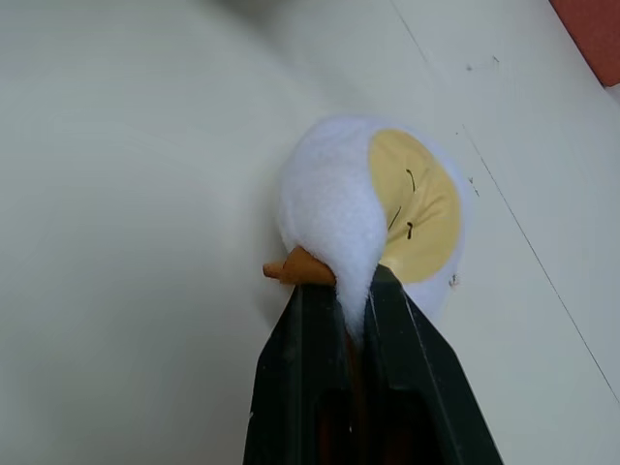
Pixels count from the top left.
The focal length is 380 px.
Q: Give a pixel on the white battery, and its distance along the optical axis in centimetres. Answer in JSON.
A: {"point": null, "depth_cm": null}
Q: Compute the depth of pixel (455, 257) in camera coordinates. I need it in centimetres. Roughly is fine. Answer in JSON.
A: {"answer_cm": 12}
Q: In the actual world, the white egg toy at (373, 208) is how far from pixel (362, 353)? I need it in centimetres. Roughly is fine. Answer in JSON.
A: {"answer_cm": 3}
